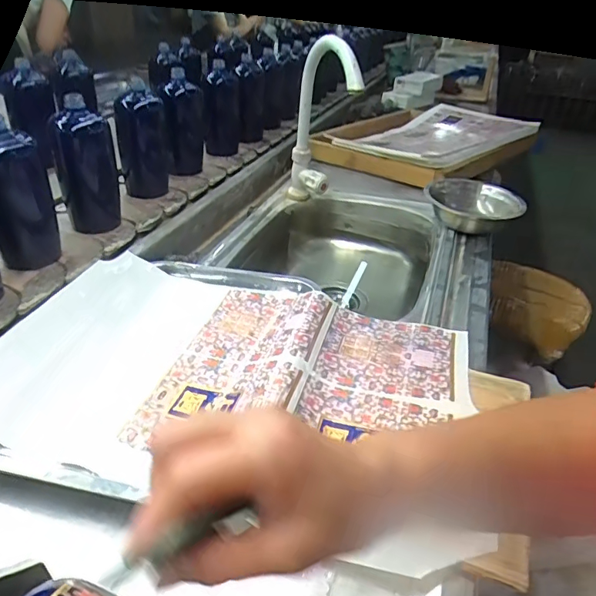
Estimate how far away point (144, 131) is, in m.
0.82
